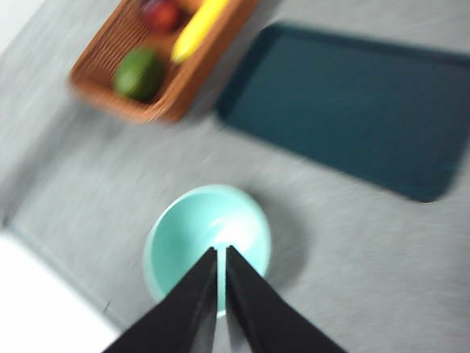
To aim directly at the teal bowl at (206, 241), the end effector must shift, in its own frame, down.
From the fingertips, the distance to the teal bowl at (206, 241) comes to 11 in.
